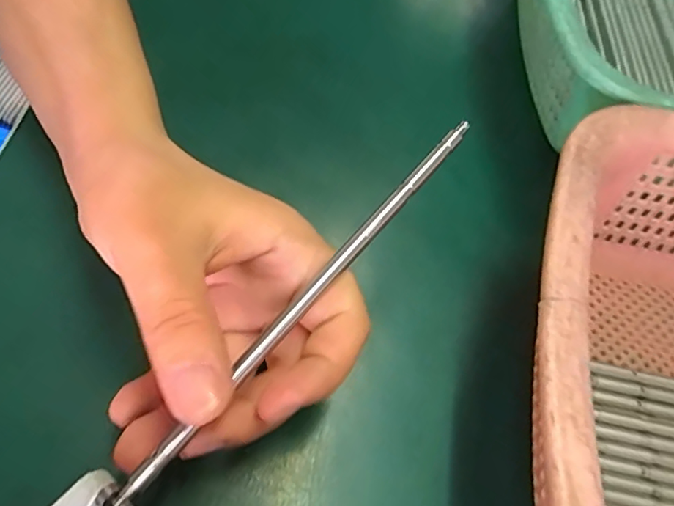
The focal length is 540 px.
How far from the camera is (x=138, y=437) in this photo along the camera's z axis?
161mm

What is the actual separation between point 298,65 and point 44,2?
35.9 centimetres

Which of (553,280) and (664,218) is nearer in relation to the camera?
(553,280)

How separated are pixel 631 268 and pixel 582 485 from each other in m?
0.153

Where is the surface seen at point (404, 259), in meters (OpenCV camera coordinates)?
(0.033, 0.003, 0.266)

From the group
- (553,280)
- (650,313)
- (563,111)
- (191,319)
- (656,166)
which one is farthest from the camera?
(563,111)

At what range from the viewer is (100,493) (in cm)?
14.1

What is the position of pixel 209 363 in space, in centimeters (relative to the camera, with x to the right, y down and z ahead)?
(-3.4, 2.9, 14.1)

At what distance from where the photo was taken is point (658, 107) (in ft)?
0.716

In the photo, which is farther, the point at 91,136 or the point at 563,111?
the point at 563,111

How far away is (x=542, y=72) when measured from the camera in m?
0.289

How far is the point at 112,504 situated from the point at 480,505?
13.2cm

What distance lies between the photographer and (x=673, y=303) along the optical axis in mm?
253

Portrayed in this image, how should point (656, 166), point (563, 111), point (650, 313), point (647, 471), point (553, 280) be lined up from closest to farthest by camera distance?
point (553, 280) < point (647, 471) < point (656, 166) < point (650, 313) < point (563, 111)

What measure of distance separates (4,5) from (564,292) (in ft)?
0.819

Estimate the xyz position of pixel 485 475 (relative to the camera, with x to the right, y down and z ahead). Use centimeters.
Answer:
(5.6, 8.5, 20.5)

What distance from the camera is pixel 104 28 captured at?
8.56 inches

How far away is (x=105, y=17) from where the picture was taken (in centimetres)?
22.3

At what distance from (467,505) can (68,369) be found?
16.8cm

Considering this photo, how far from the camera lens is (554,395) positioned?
15.0 cm

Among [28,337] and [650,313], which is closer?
[28,337]

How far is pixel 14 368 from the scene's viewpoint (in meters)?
0.218

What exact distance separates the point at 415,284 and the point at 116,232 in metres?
0.145
